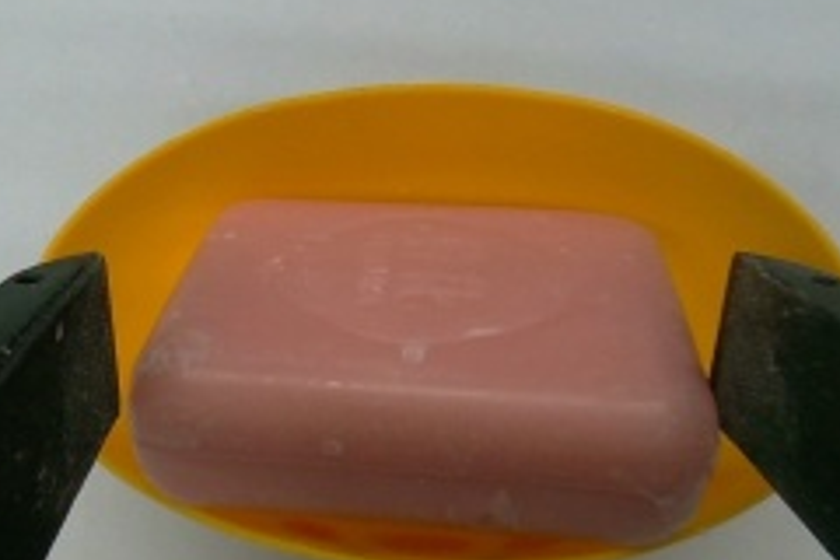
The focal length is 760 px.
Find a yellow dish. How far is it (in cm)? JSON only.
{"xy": [456, 145], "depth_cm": 13.4}
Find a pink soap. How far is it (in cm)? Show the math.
Position in the image: (418, 362)
Edges: (152, 337), (706, 387)
Apparent size = sqrt((706 - 152)^2 + (387 - 337)^2) = 556 px
Real size ≈ 6.4 cm
Distance = focal length * real size / apparent size = 760 * 6.4 / 556 = 8.7 cm
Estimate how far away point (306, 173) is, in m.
0.14
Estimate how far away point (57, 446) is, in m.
0.08
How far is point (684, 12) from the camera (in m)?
0.19
